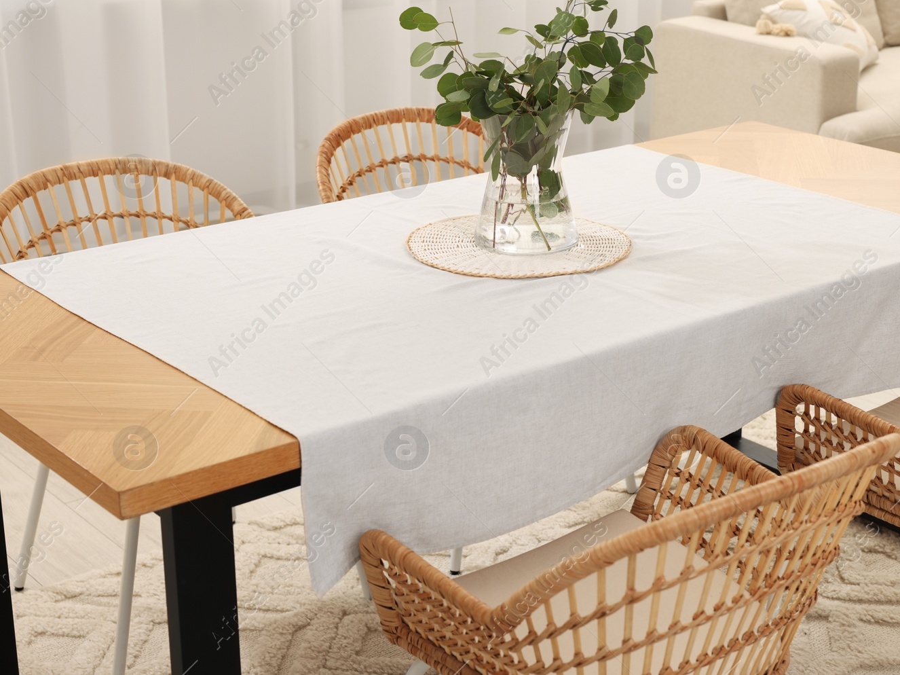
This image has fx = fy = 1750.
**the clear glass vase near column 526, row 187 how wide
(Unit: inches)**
about 5.5 in

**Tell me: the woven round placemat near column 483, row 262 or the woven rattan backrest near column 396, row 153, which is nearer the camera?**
the woven round placemat

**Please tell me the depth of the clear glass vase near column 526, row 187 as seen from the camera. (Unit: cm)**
about 309.6 cm

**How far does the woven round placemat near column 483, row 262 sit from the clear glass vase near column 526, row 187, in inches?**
about 6.0 in

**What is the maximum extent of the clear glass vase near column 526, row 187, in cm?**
about 24.4 cm

